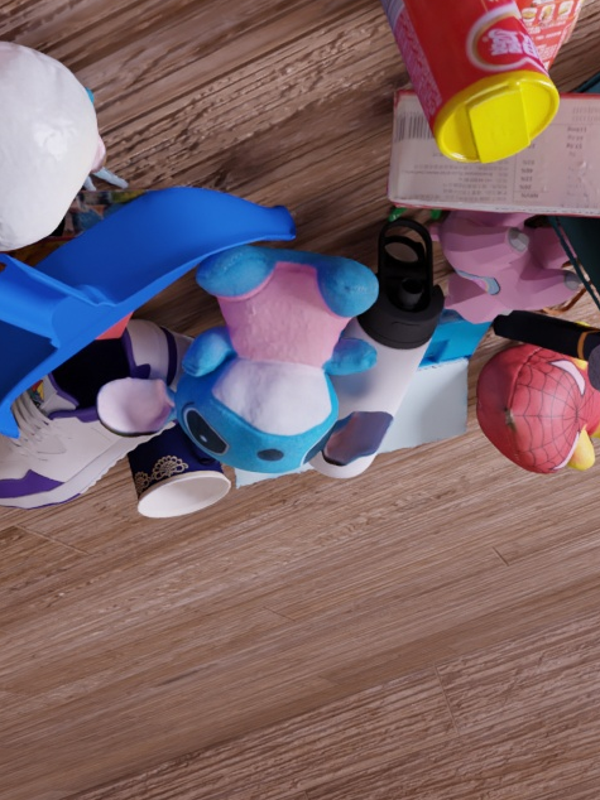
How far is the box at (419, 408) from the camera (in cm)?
107.1
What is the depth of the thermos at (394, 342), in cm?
95.4
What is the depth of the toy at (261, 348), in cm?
86.0
